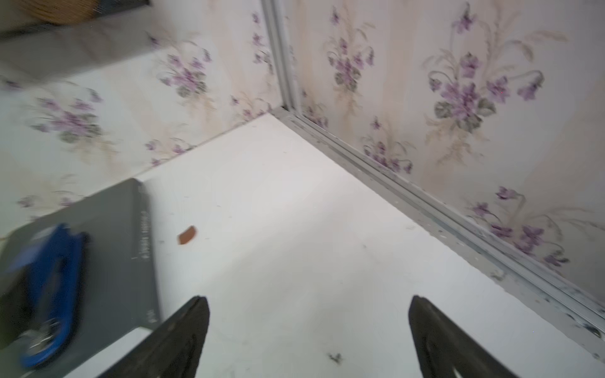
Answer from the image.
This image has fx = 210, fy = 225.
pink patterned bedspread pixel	Not in the image
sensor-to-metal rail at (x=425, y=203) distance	332 millimeters
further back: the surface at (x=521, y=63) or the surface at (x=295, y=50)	The surface at (x=295, y=50)
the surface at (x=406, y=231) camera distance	267 millimeters
